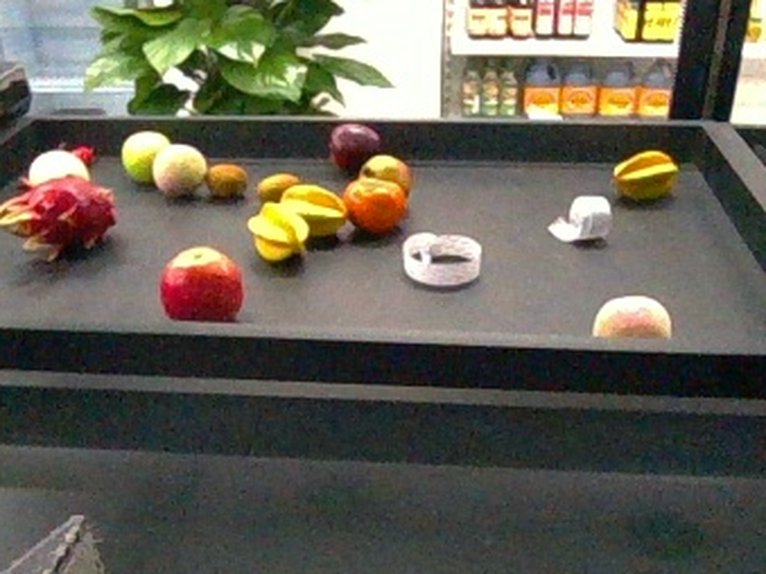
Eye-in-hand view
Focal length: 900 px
required jaw opening for the red fruit at pixel (59,213):
9.2 centimetres.
the red fruit at pixel (59,213) longest visible dimension:
13.5 centimetres.
measured depth of the red fruit at pixel (59,213):
118.7 centimetres.
